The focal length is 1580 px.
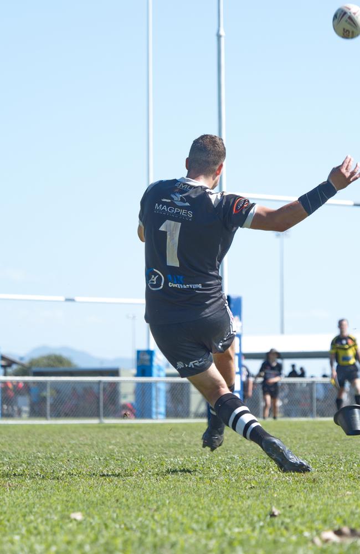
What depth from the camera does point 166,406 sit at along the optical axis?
148 feet

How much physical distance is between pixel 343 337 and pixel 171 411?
14380 mm

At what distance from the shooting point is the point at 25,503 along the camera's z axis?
777cm

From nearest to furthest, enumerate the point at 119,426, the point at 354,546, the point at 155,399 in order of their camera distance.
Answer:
the point at 354,546 → the point at 119,426 → the point at 155,399

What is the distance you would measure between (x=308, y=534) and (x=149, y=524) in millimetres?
764

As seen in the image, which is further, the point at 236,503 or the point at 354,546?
the point at 236,503

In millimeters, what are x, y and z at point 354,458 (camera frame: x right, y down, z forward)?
(1465, 1530, 13250)

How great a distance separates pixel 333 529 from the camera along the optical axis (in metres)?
6.13

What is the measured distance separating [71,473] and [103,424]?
27745 mm

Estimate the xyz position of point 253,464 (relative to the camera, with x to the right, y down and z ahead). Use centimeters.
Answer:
(57, 144, 1209)

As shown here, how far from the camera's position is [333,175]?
1040 centimetres

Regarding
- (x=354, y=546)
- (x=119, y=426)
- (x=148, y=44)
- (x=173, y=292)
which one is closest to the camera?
(x=354, y=546)

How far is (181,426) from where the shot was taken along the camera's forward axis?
3378 cm

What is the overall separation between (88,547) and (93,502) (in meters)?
2.24

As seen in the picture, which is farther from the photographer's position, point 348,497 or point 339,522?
point 348,497

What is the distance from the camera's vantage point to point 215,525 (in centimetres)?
630

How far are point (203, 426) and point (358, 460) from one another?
64.4 ft

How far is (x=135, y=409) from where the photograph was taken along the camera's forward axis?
44.6 m

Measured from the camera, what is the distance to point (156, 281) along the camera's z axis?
10.9 m

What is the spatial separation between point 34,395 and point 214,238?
31.8m

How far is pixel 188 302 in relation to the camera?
35.0 feet

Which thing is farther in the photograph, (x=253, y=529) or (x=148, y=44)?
(x=148, y=44)

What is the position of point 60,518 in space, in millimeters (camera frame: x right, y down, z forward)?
(-513, 1037, 6777)
